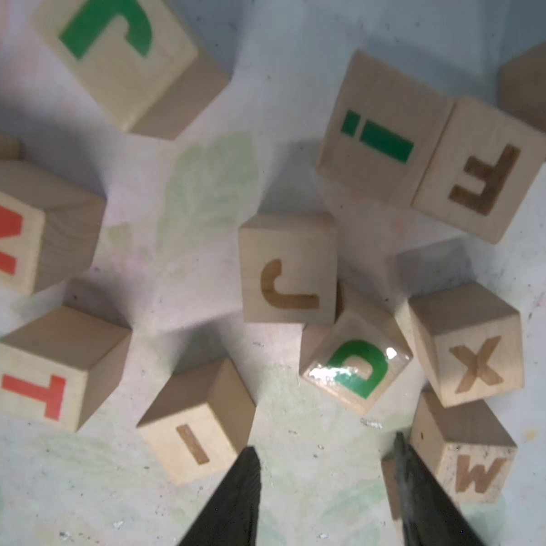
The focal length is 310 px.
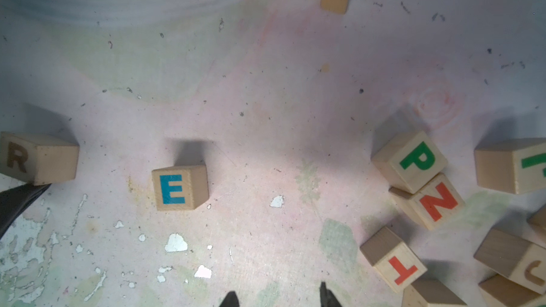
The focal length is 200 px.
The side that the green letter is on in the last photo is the right.
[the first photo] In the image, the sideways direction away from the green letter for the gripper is right.
